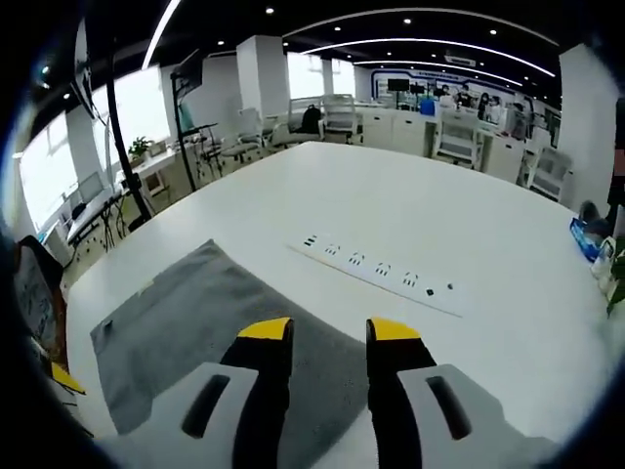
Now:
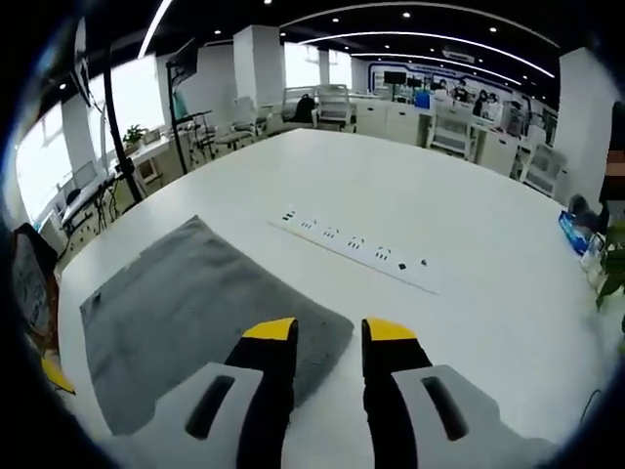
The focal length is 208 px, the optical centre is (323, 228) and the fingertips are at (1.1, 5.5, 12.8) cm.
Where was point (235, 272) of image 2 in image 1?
[258, 302]
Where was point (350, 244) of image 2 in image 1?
[377, 271]
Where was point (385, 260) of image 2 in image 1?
[413, 286]
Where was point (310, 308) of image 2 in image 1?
[329, 333]
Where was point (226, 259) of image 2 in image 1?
[247, 289]
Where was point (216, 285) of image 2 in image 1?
[238, 317]
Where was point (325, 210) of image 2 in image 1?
[340, 229]
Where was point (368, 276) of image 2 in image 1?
[398, 304]
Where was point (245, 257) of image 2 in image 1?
[267, 286]
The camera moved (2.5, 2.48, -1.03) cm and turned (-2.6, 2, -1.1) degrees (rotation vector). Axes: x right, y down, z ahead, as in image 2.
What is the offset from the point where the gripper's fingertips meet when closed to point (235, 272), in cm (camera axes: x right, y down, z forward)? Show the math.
Same point in image 1: (258, 302)
Lens distortion: too large to triangulate
Estimated depth ~ 25.7 cm
Right of the camera ~ -11.8 cm
Down from the camera ~ 5.8 cm
Offset = (right, down, depth) - fingertips = (-11.8, 5.8, 25.7) - (1.1, 5.5, 12.8) = (-12.9, 0.3, 12.9) cm
Between the fingers? no
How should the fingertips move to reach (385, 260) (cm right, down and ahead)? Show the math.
Same point in image 1: (413, 286)
Lens distortion: too large to triangulate
Estimated depth ~ 26.6 cm
Right of the camera ~ 8.2 cm
Down from the camera ~ 4.2 cm
Offset = (right, down, depth) - fingertips = (8.2, 4.2, 26.6) - (1.1, 5.5, 12.8) = (7.1, -1.3, 13.8) cm
Between the fingers? no
